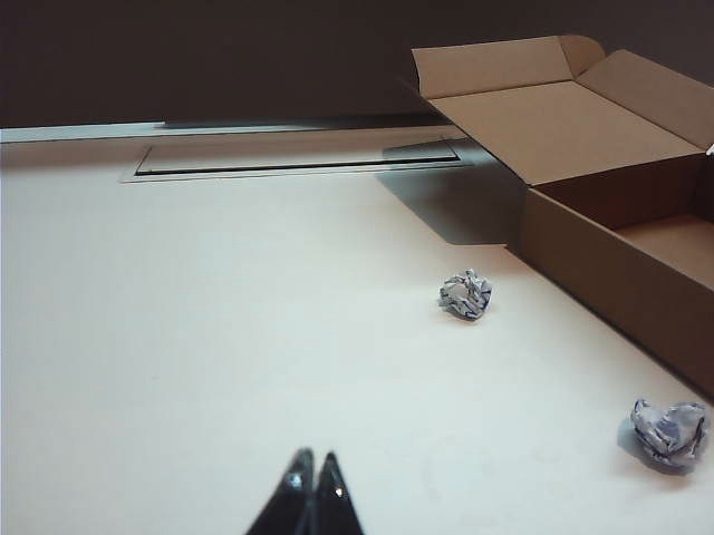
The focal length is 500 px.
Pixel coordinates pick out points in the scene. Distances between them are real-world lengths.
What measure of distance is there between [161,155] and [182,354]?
0.38m

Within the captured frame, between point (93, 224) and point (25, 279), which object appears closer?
point (25, 279)

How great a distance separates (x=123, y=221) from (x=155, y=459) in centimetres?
28.7

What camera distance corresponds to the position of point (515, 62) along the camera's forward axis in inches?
22.48

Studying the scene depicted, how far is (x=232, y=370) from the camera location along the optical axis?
1.019 feet

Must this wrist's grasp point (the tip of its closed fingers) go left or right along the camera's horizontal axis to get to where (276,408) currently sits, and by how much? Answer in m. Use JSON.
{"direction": "left", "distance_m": 0.042}

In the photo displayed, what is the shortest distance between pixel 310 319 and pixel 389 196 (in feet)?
0.69

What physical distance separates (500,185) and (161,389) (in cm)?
39.3

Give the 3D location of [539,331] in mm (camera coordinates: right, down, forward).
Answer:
(116, 42, 341)

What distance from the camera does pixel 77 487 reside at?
245 millimetres

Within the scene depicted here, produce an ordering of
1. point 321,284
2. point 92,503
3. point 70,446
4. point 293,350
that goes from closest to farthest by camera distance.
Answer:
point 92,503, point 70,446, point 293,350, point 321,284

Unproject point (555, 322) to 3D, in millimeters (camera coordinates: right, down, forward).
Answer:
(129, 37, 349)

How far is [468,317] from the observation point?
13.91 inches

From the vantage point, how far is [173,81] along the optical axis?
64.1cm

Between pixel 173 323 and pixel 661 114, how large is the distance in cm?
49.1

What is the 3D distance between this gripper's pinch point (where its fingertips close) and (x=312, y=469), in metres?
0.17

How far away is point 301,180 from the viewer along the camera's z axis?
55.9 centimetres

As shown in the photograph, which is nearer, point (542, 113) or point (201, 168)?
point (542, 113)

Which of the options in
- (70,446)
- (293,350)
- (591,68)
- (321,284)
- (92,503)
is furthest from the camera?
(591,68)

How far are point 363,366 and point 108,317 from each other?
7.29 inches

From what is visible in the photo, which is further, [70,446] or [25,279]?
[25,279]

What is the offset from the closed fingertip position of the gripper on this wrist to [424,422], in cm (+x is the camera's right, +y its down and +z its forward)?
(4.1, 4.6, 18.2)

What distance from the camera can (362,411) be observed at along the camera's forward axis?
28.4 centimetres

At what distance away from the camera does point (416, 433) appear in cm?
27.1

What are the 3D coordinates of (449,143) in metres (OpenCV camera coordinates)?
(0.107, -0.163, 0.656)

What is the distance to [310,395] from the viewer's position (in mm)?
294

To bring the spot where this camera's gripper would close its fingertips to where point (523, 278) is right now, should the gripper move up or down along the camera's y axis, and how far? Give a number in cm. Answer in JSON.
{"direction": "up", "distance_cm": 3.1}
